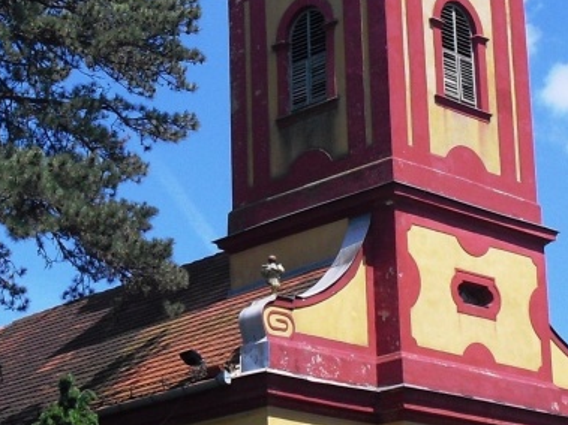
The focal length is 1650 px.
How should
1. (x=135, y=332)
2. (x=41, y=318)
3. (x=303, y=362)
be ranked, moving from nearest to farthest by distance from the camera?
1. (x=303, y=362)
2. (x=135, y=332)
3. (x=41, y=318)

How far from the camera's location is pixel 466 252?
24806 mm

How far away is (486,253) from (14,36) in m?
7.72

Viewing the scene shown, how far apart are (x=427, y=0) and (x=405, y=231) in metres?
3.91

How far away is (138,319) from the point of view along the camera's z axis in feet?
89.3

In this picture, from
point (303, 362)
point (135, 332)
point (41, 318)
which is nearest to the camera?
point (303, 362)

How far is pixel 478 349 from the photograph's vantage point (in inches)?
960

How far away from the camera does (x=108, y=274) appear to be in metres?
23.5

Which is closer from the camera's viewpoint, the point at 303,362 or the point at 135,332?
the point at 303,362

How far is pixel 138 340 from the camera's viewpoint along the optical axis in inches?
1026

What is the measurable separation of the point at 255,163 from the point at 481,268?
13.0 feet

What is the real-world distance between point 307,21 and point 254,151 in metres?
2.22

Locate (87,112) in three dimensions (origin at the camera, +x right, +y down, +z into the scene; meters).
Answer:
(-2.87, -1.46, 24.07)

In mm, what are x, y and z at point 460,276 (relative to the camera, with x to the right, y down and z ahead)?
(2575, 931, 24580)

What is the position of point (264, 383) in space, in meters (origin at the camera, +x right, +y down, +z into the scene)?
(-0.25, 2.22, 21.46)

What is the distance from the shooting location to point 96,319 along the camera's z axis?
29.2m

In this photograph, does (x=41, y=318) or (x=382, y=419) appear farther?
(x=41, y=318)

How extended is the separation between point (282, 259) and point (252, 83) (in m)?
3.13

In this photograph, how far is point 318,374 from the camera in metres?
22.4

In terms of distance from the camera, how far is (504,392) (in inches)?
955

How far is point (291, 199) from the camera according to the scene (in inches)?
996

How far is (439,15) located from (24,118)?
6.63 meters
